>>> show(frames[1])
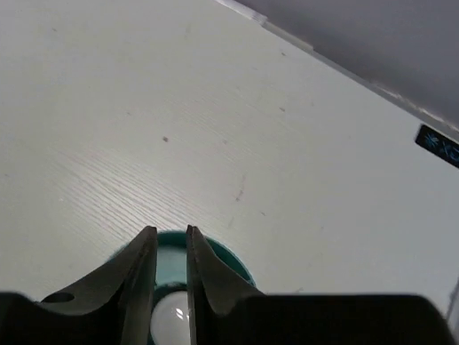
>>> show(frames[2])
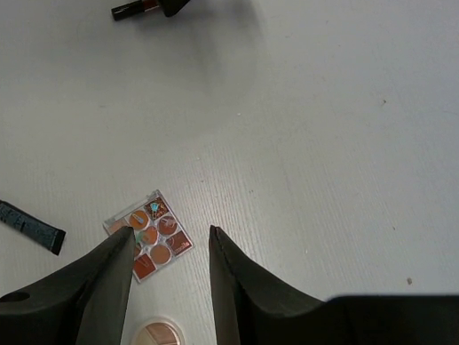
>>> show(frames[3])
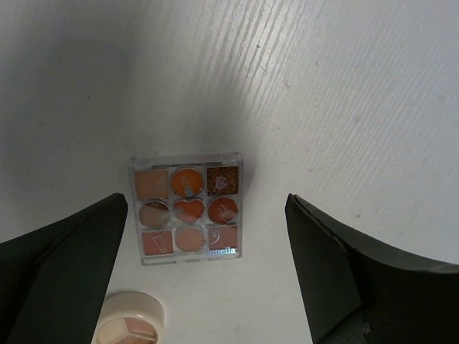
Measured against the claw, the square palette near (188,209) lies left.
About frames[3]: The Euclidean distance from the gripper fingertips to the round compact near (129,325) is 12.1 cm.
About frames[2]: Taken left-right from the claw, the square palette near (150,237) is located 3.0 cm to the left.
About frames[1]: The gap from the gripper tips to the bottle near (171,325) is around 7.2 cm.
